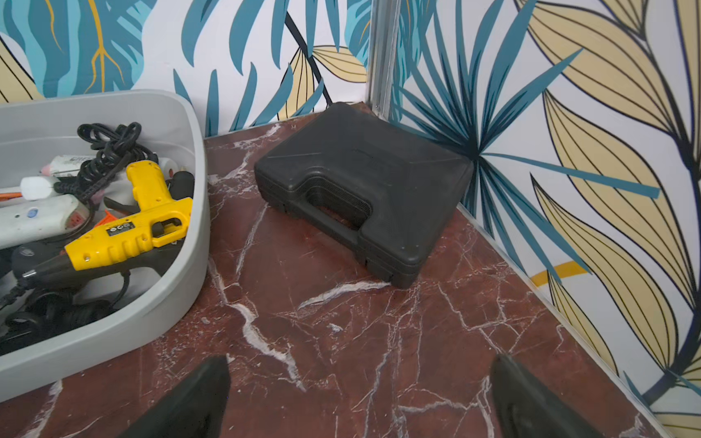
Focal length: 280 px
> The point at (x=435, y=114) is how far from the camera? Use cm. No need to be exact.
46 centimetres
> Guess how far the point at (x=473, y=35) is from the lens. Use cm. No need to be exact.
35 centimetres
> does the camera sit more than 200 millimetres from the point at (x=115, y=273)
yes
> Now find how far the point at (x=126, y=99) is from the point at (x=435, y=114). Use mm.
453 millimetres
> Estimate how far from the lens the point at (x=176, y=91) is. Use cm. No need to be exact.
43 centimetres
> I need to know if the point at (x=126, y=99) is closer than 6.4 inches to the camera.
no
